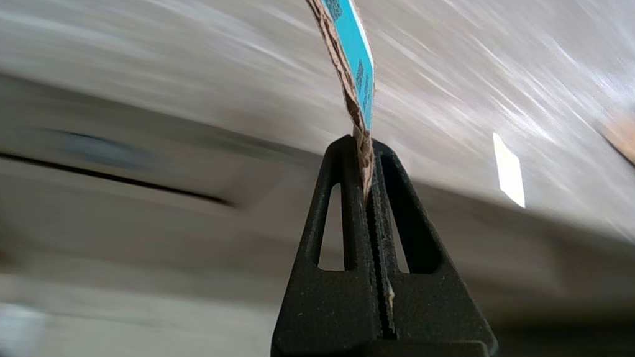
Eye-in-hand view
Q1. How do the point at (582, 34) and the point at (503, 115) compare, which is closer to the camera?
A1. The point at (503, 115) is the nearer one.

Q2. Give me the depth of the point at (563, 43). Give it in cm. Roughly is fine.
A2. Maybe 47 centimetres.

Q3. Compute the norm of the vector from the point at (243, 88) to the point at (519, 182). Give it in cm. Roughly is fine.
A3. That's roughly 25 centimetres.

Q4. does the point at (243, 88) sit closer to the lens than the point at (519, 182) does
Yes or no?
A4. Yes.

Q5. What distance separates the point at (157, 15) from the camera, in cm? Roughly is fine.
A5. I'd estimate 26 centimetres.

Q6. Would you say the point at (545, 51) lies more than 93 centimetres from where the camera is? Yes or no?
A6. No.

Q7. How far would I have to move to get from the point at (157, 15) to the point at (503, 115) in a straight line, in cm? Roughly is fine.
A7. roughly 31 centimetres

